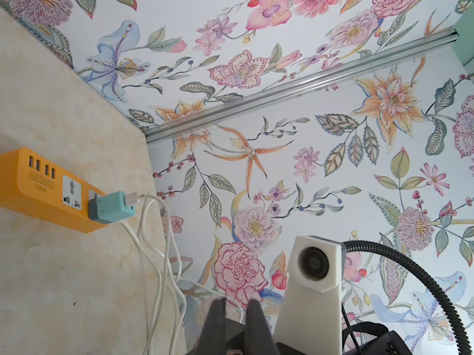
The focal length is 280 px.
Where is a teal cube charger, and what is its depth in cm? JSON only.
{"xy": [112, 208], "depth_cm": 35.8}
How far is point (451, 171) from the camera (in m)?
0.76
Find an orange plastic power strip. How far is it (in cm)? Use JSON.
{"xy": [34, 185], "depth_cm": 28.3}
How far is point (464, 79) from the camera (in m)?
0.82
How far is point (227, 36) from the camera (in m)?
0.58
